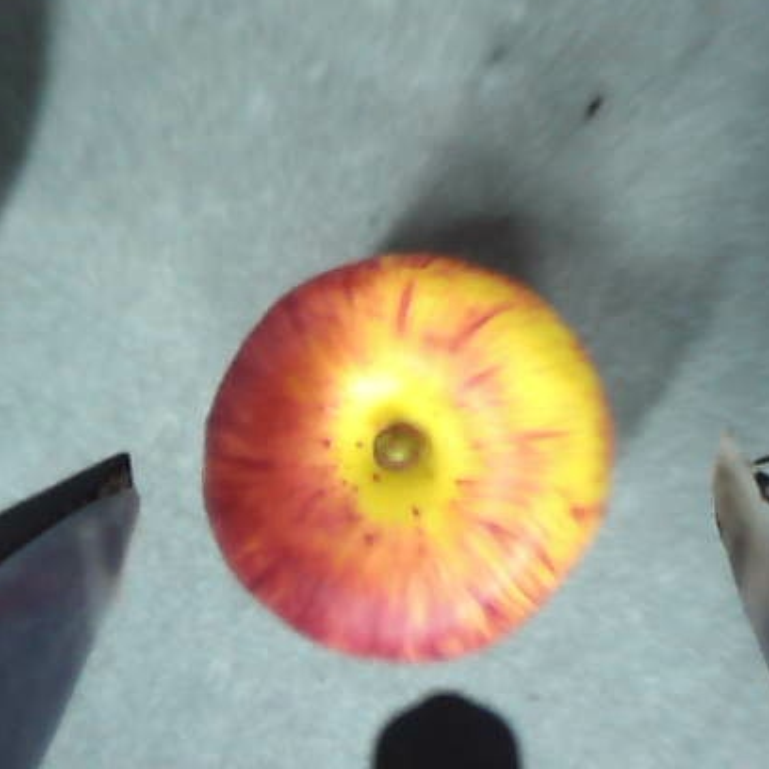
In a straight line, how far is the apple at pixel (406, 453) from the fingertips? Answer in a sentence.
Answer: The distance separating the apple at pixel (406, 453) from the fingertips is 0.006 meters.
